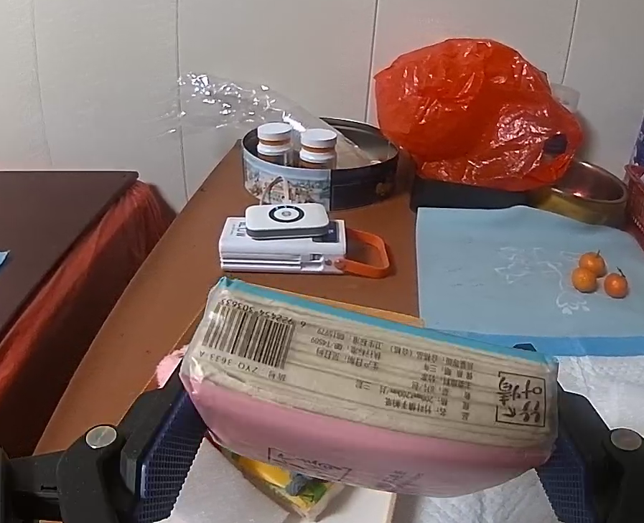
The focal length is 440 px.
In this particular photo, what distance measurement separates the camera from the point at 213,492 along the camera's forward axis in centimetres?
24.7

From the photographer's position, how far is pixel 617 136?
0.773 m

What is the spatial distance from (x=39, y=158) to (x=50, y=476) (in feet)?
3.740

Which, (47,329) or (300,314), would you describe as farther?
(47,329)

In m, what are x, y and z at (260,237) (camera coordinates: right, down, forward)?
(-0.069, -0.027, 0.498)

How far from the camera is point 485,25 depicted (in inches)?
27.49

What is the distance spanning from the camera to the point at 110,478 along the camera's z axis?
2.74 inches

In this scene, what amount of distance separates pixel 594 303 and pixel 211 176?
24.46 inches

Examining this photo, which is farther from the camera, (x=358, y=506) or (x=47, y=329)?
(x=47, y=329)

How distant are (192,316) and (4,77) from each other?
91.6cm

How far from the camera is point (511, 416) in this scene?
0.077 metres

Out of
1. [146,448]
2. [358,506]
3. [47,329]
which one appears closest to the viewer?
[146,448]

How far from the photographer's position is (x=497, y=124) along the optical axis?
0.590 metres

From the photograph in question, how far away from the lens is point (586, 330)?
0.440 m

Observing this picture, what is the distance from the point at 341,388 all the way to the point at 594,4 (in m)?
0.921

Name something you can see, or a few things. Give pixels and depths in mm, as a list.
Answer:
- pink tissue pack (367,389): 78 mm
- yellow packet (288,483): 263 mm
- dark side table (40,232): 699 mm
- blue mat (511,275): 530 mm
- orange plastic bag (468,124): 589 mm
- white foam block (217,519): 239 mm

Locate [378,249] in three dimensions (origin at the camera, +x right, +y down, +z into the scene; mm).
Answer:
(71, -15, 555)

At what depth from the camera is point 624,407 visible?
1.063 feet
